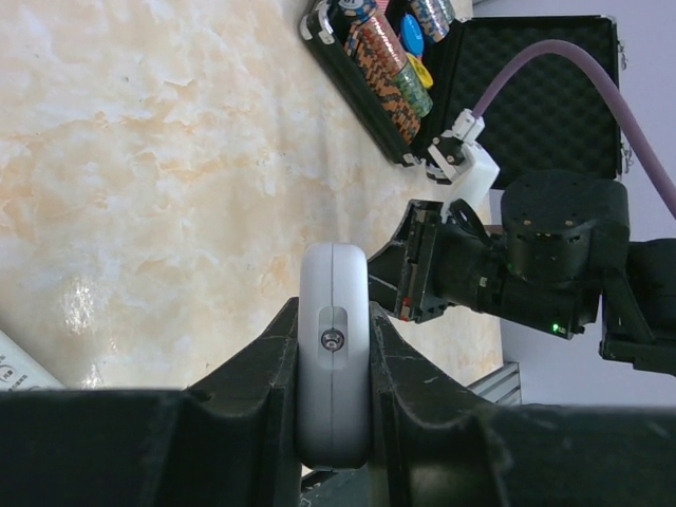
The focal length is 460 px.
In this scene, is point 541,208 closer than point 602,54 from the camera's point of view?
Yes

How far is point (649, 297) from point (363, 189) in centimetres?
28.8

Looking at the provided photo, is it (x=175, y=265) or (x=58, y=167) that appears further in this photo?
(x=175, y=265)

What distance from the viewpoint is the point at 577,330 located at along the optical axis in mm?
314

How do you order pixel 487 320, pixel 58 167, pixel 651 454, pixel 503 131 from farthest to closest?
pixel 487 320 > pixel 503 131 > pixel 58 167 > pixel 651 454

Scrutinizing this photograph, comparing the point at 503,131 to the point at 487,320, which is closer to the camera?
the point at 503,131

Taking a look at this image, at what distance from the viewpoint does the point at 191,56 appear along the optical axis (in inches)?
12.96

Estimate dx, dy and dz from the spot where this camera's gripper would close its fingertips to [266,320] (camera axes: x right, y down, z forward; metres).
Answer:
(-0.056, 0.035, 0.218)

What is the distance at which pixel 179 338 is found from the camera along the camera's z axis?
30.2 cm

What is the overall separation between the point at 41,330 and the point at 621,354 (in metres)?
0.340

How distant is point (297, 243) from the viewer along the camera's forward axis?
404 millimetres

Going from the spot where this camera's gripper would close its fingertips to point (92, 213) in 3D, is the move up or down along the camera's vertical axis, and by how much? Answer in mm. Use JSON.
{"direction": "up", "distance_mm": 42}

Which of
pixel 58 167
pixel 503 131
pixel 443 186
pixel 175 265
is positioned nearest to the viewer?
pixel 58 167

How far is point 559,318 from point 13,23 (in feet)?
1.216

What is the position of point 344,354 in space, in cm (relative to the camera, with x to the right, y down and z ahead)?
(0.2, 2.3, 10.4)

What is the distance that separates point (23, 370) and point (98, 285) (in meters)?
0.065

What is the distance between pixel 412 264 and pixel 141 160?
0.699 feet

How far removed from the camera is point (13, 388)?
0.212 m

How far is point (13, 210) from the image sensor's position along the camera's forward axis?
0.757ft

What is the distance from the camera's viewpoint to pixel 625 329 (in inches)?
11.09

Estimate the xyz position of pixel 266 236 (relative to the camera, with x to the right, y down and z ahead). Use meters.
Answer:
(-0.059, -0.014, 0.374)

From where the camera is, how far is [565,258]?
0.894ft

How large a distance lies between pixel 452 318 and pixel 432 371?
0.584 m

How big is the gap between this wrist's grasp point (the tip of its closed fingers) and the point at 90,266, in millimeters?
179

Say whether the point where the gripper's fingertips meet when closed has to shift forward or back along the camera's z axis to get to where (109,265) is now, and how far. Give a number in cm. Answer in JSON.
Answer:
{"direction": "forward", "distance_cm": 11.9}

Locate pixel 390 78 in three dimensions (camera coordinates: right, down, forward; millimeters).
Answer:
(56, -186, 486)

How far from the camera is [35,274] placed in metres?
0.237
